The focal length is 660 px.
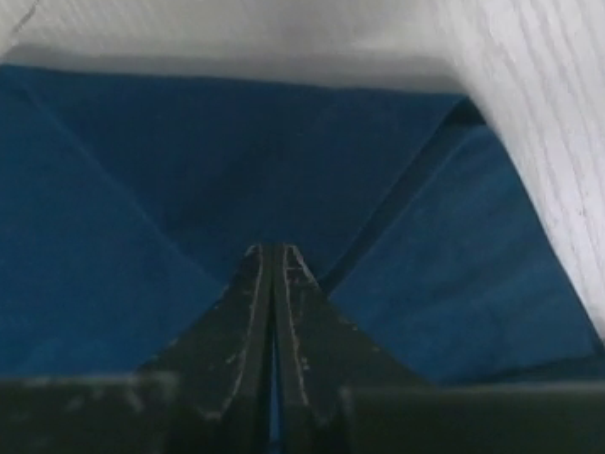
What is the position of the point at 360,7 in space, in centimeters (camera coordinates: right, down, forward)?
(1.4, -5.4, 16.1)

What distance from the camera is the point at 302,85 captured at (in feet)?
0.580

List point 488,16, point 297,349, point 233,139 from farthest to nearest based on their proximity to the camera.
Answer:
point 233,139, point 488,16, point 297,349

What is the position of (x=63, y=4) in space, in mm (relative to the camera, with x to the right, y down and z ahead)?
(-63, -58, 167)

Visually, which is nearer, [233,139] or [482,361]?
[233,139]

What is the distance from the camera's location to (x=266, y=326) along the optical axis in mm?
101

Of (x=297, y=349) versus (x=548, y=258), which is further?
(x=548, y=258)

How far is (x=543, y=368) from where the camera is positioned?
0.789ft

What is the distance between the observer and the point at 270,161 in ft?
0.637

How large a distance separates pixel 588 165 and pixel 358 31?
0.249 feet

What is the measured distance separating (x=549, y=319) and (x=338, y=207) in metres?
0.084

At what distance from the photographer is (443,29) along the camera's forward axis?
0.536 ft

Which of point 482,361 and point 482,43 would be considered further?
point 482,361

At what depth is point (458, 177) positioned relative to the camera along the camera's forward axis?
192 mm

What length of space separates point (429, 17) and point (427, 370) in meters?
0.135

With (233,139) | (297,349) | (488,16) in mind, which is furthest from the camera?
(233,139)

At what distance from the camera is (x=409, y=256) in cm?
21.3

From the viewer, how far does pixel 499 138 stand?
0.598 ft

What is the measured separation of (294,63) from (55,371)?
0.171 metres

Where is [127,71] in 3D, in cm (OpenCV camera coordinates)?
(-4.8, -4.3, 17.8)

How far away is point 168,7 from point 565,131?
4.35 inches

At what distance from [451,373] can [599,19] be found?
0.453ft

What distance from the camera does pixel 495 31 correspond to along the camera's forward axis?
16.3 centimetres
